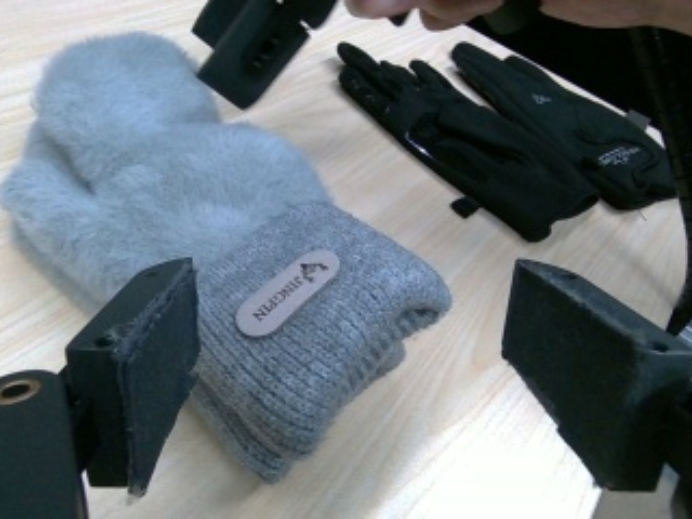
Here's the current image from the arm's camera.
The distance from the camera to point (x=654, y=262) minus the distance to point (x=481, y=277) comes out to 5cm.
Between point (x=669, y=431) and point (x=656, y=189), the one that lies farther from the camera is point (x=656, y=189).
Going straight from point (x=654, y=262) to point (x=669, y=431) covers 29cm.
The depth at point (x=504, y=485) is 20cm.
In terms of distance to the camera, between point (x=418, y=383) and point (x=584, y=217) the larger belongs to point (x=584, y=217).
Going straight from point (x=504, y=485) to point (x=418, y=383) covers 5cm.
